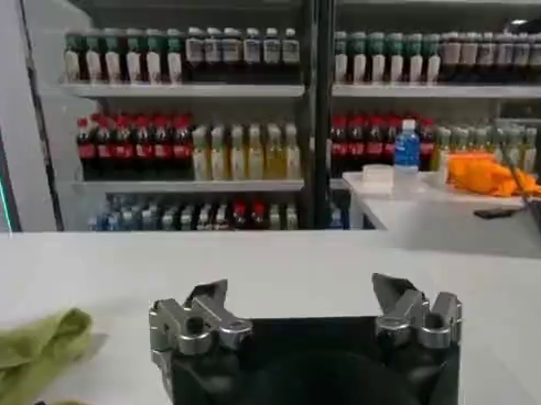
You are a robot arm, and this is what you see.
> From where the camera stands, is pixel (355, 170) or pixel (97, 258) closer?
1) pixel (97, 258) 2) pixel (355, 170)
1
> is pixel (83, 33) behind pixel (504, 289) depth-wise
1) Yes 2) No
1
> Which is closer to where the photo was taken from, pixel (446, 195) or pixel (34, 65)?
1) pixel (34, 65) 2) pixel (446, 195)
2
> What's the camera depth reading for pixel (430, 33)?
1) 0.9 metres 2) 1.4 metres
2
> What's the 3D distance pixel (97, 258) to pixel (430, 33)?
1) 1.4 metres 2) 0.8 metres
1
